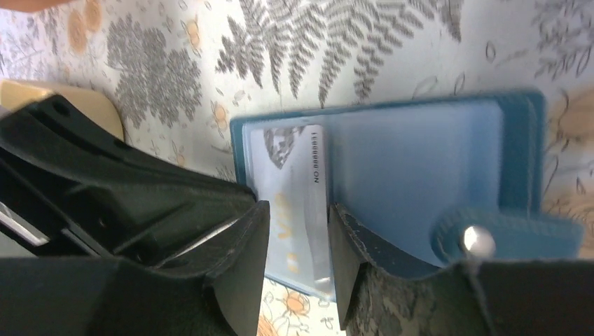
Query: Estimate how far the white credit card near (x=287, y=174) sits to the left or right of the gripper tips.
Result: Left 6 millimeters
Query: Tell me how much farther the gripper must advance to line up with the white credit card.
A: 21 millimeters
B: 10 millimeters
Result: A
